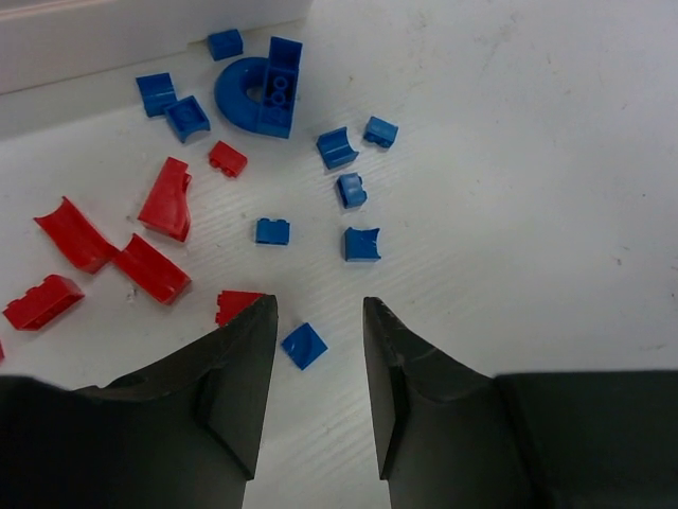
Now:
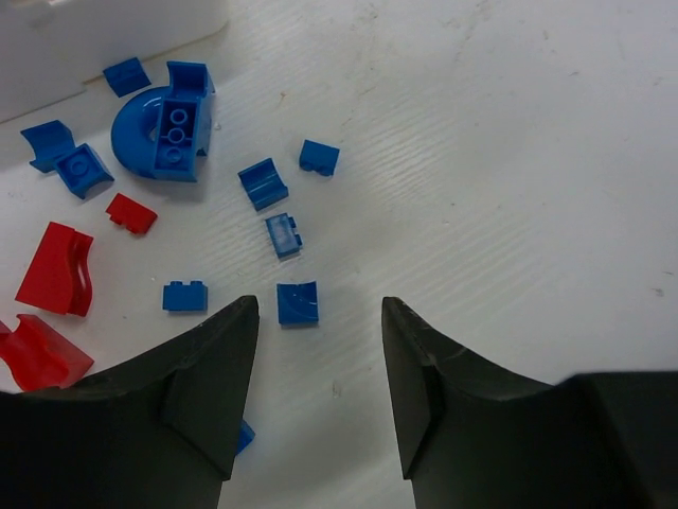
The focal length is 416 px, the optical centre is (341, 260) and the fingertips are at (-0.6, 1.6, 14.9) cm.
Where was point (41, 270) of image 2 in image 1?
[159, 197]
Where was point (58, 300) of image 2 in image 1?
[170, 224]
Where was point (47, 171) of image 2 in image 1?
[151, 115]
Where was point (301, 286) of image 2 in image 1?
[365, 231]
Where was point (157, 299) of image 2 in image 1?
[246, 232]
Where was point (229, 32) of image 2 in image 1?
[308, 20]
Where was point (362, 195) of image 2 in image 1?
[411, 167]
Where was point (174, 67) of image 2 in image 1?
[276, 42]
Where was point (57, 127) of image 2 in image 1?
[167, 79]
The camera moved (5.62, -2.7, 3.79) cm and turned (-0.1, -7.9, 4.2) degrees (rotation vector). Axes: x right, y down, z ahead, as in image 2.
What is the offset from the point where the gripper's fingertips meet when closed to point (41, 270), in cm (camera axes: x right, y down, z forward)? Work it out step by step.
In image 1: (159, 197)
Lens distortion: small
Without the rotation = (159, 197) rotated by (0.1, 7.9, -4.2) degrees = (220, 210)
Disparity in x = 220 − 41 = 179 px
Pixels from centre = 220 − 341 = -121 px
Depth = (focal length × move right − pixels from centre × move ahead) / disparity = (416 × 5.62 − (-121) × 3.79) / 179 = (2337.92 − (-458.59)) / 179 = 2796.51 / 179 = 15.6 cm
Right of the camera ≈ -11.4 cm
Down from the camera ≈ 0.4 cm
Offset = (right, down, depth) − fingertips = (-11.4, 0.4, 15.6) − (-0.6, 1.6, 14.9) = (-10.8, -1.2, 0.7) cm
Would closing now pinch that exact spot? no
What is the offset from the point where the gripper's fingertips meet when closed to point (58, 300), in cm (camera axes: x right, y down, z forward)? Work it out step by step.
In image 1: (170, 224)
Lens distortion: small
Without the rotation = (170, 224) rotated by (0.1, 7.9, -4.2) degrees = (232, 235)
Disparity in x = 232 − 58 = 174 px
Pixels from centre = 232 − 341 = -109 px
Depth = (focal length × move right − pixels from centre × move ahead) / disparity = (416 × 5.62 − (-109) × 3.79) / 174 = (2337.92 − (-413.11)) / 174 = 2751.03 / 174 = 15.8 cm
Right of the camera ≈ -10.9 cm
Down from the camera ≈ 1.5 cm
Offset = (right, down, depth) − fingertips = (-10.9, 1.5, 15.8) − (-0.6, 1.6, 14.9) = (-10.3, -0.1, 0.9) cm
Would closing now pinch that exact spot? no
